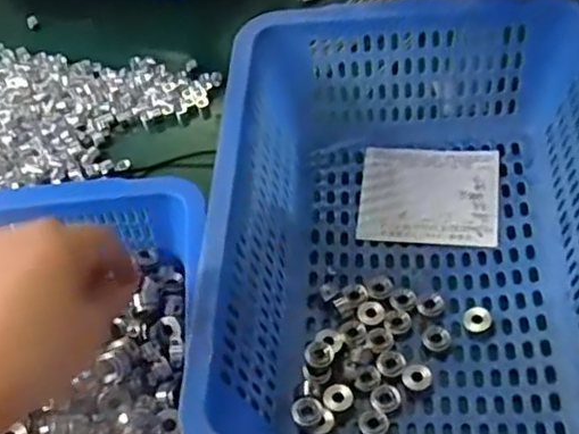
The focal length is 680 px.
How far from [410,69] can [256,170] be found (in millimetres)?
160

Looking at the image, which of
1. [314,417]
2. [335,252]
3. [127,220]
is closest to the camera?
[314,417]

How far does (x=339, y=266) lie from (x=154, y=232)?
0.144 meters

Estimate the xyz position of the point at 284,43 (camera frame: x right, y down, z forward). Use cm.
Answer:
(-0.3, -13.4, 53.8)

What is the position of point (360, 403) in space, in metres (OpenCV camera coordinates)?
(0.048, 0.128, 0.454)

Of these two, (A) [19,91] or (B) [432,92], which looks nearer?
(B) [432,92]

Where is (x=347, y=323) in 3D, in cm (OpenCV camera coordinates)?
(4.2, 7.7, 48.6)

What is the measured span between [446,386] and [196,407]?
18.9cm

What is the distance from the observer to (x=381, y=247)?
21.19 inches

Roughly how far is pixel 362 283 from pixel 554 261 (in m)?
0.140

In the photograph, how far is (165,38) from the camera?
2.475ft

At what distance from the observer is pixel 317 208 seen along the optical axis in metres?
0.558

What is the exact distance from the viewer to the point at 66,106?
0.657 meters

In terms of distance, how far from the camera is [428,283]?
0.513 m

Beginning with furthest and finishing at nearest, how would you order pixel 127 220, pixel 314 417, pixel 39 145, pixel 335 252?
1. pixel 39 145
2. pixel 335 252
3. pixel 127 220
4. pixel 314 417

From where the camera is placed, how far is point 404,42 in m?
0.538

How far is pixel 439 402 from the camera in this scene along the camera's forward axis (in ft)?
1.479

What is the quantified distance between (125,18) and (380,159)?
36.4 centimetres

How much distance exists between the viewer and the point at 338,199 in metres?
0.564

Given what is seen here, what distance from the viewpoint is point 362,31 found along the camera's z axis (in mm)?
535

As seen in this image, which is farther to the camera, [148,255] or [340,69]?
[340,69]

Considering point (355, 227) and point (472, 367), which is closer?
point (472, 367)

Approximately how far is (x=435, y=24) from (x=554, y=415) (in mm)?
300
